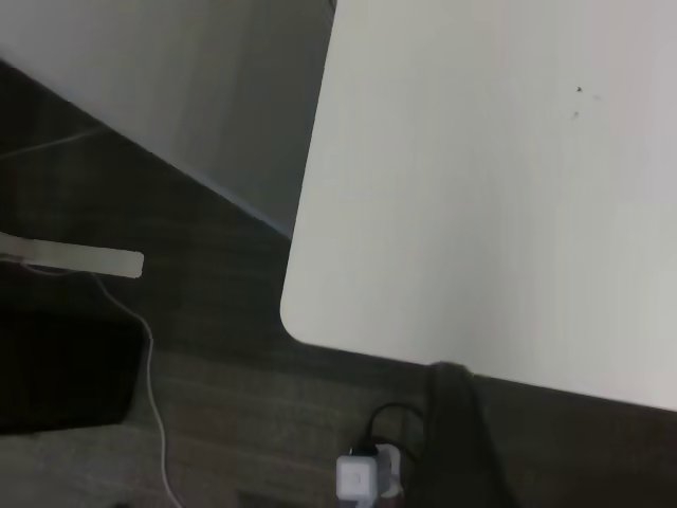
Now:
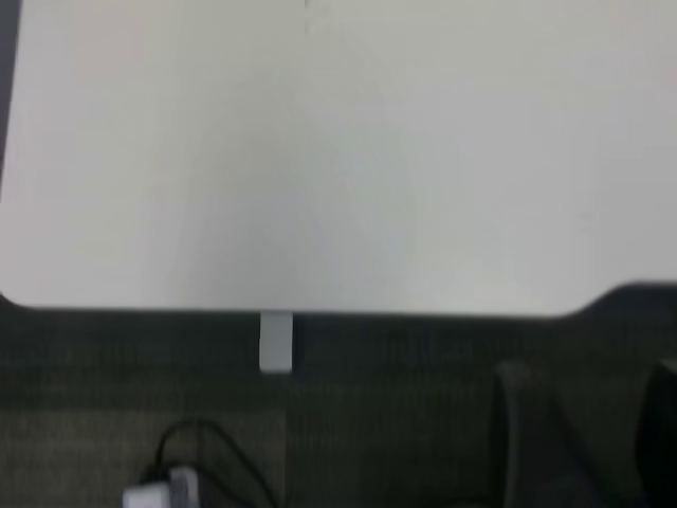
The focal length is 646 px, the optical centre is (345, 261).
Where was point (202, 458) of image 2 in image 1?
[404, 439]
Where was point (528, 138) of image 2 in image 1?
out of view
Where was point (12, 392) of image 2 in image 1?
[250, 351]
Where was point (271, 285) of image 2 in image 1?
[515, 348]
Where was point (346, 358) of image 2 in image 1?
hidden
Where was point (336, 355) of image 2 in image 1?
hidden
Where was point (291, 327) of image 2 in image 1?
hidden
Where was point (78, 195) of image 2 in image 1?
[353, 245]
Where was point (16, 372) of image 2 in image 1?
[255, 334]
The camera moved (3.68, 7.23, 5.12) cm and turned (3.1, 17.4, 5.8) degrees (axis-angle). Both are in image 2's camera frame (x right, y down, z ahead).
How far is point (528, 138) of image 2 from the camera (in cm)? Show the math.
Same point in image 1: out of view, so can't triangulate
Estimated depth ≈ 48.0 cm
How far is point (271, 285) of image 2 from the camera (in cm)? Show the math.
Same point in image 1: (515, 348)
Lens distortion: small
With the camera's turn undone = (515, 348) rotated by (-3.1, -17.4, -5.8) degrees = (325, 373)
Disparity in y = 373 − 285 = 88 px
Pixels from centre = 373 − 261 = 112 px
Depth = (focal length × move down − pixels from centre × move ahead) ÷ disparity = (646 × 7.23 − 112 × 5.12) ÷ 88 = (4670.58 − 573.44) ÷ 88 = 4097.14 ÷ 88 = 46.6 cm
